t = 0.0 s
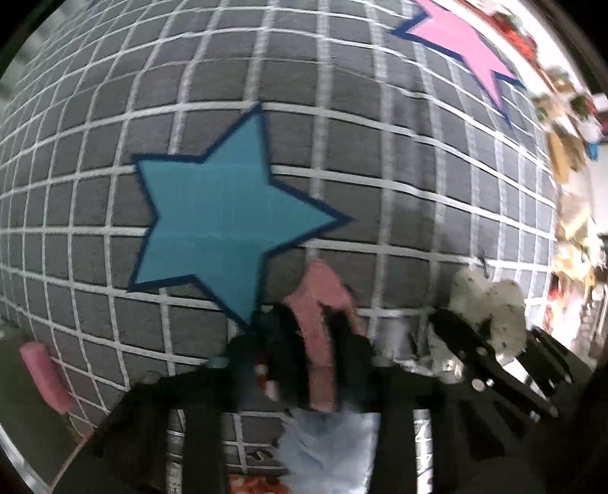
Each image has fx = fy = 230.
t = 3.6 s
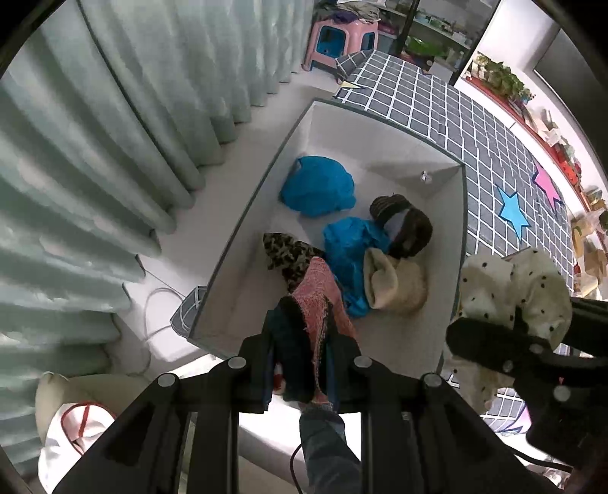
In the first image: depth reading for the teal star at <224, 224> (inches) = 4.0
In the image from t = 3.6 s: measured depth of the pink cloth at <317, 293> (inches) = 4.1
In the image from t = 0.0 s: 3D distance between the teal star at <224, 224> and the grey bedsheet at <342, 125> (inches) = 3.0
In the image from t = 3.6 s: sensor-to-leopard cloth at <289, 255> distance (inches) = 8.4
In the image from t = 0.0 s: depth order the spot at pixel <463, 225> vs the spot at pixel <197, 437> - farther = spot at pixel <463, 225>
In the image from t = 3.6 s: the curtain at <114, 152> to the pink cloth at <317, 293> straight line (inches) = 26.1
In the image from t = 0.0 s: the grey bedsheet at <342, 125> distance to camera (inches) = 4.0
